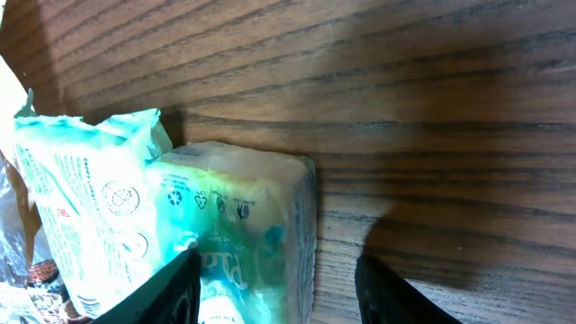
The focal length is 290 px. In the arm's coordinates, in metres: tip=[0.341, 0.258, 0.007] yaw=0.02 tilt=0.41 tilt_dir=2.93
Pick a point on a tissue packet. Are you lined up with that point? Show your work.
Tissue packet: pixel (235, 193)
Where the gripper would land: (284, 267)
Gap right in the picture: about -0.010 m
Gap up in the picture: about 0.030 m
Picture right, in the arm's axes = (cos(yaw), sin(yaw)) = (cos(0.02), sin(0.02)) = (1.000, 0.020)
Picture up, in the arm's axes = (-sin(yaw), cos(yaw)) = (-0.020, 1.000)
Move = gap right * picture right + gap up * picture up = -0.010 * (1.000, 0.020) + 0.030 * (-0.020, 1.000) = (-0.011, 0.030) m
New position = tip + move = (0.341, 0.258) + (-0.011, 0.030) = (0.330, 0.288) m
Length of the move = sqrt((-0.011)^2 + 0.030^2) = 0.032 m
Lined up (within 0.02 m)? 0.032 >= 0.02, so no
